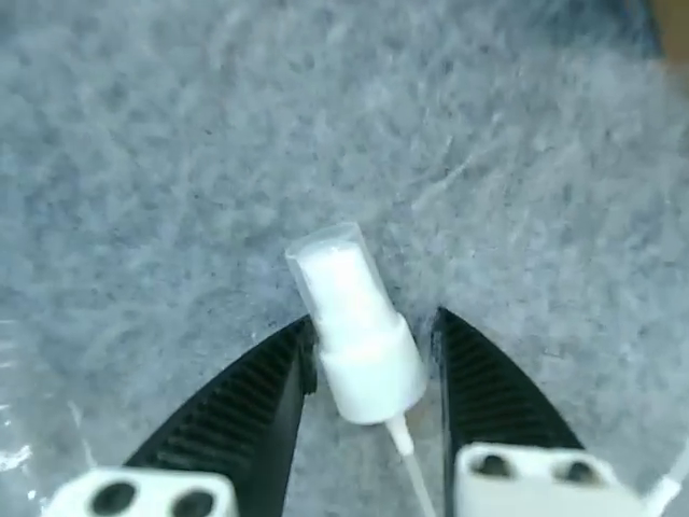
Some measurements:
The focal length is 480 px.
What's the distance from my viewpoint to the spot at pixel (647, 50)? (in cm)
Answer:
9.6 centimeters.
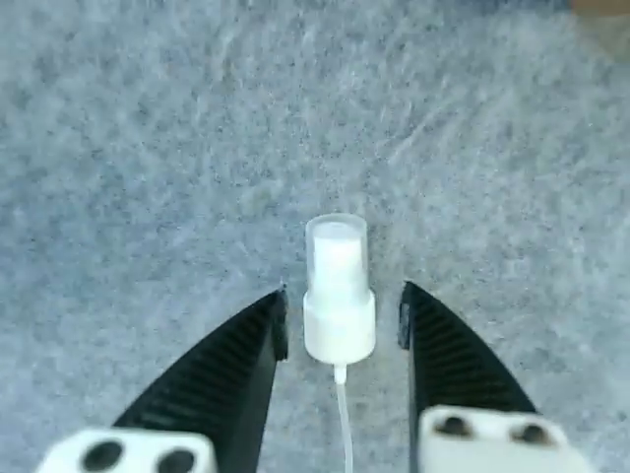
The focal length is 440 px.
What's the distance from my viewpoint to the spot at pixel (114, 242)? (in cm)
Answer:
14.0 centimeters.
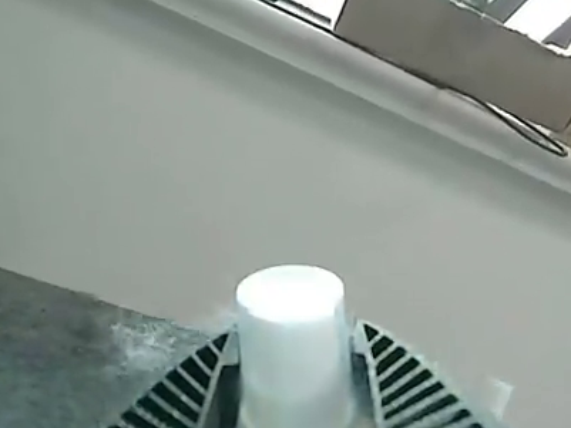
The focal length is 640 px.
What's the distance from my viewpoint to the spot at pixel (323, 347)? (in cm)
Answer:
11.8 centimeters.
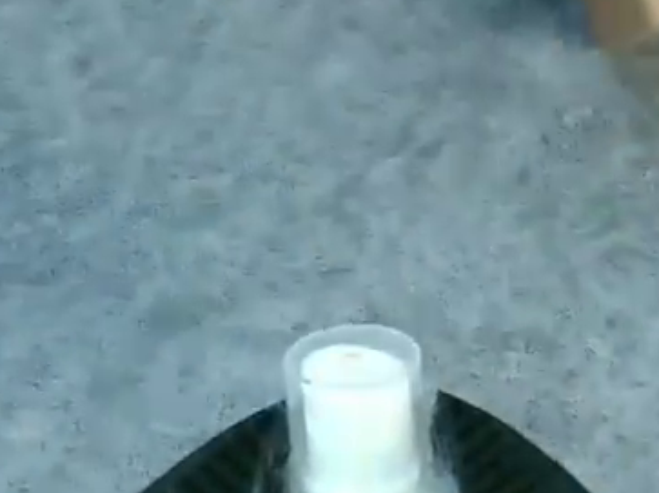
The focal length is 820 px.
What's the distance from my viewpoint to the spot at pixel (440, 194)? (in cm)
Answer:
18.3 centimeters.
